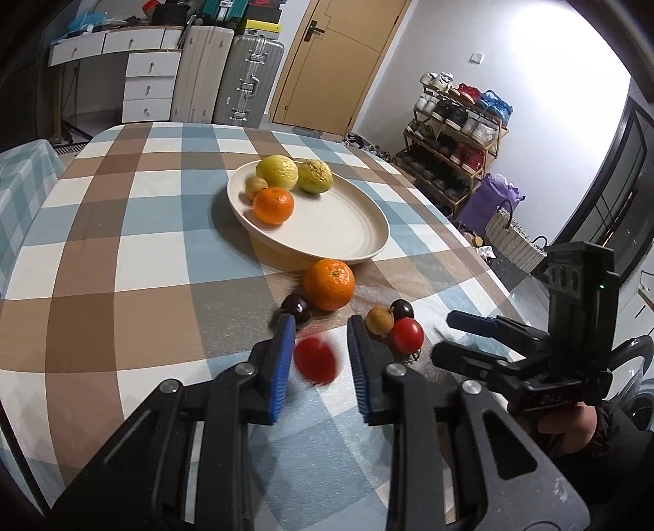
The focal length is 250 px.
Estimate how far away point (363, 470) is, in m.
0.120
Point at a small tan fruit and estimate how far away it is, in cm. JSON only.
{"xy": [380, 321], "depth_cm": 19.8}
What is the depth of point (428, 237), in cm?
39.4
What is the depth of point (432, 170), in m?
1.645
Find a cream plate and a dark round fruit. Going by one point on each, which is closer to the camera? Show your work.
Cream plate: at (339, 224), depth ≈ 31.3 cm
Dark round fruit: at (294, 305), depth ≈ 18.0 cm
Depths: 18.0 < 31.3
Closer: dark round fruit
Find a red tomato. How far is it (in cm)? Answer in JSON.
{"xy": [407, 334], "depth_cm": 19.0}
